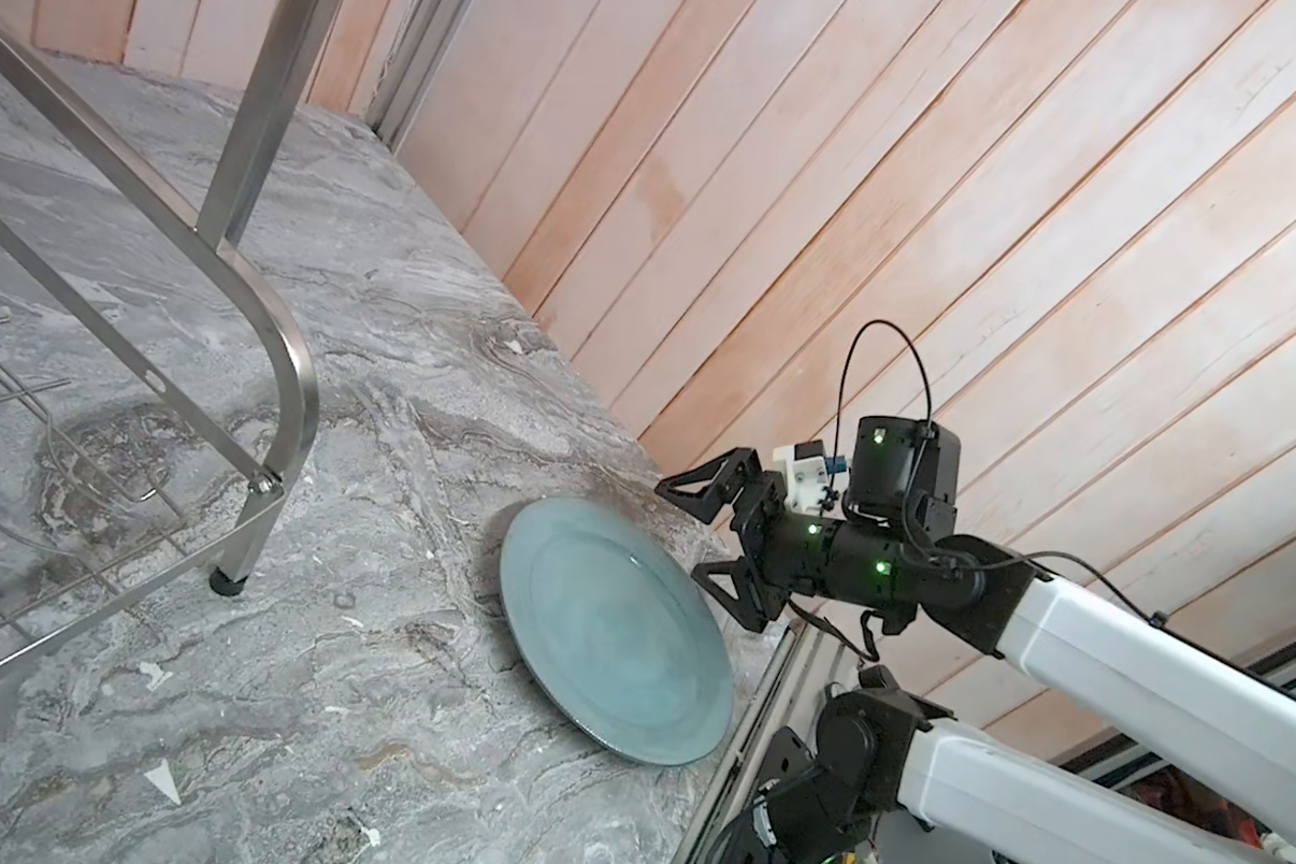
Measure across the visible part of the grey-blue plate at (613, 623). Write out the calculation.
Real size ≈ 22.0 cm
Edge pixels: (517, 517), (714, 747)
Apparent size = √((714 - 517)² + (747 - 517)²) = 303 px
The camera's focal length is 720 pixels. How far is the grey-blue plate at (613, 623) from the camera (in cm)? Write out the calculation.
Depth = focal length · real size / apparent size = 720 · 22.0 / 303 = 52.3 cm
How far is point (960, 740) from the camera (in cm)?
45.2
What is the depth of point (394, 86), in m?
0.814
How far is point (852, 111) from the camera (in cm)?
68.8
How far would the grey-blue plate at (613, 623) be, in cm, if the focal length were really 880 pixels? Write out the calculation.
Depth = focal length · real size / apparent size = 880 · 22.0 / 303 = 63.9 cm
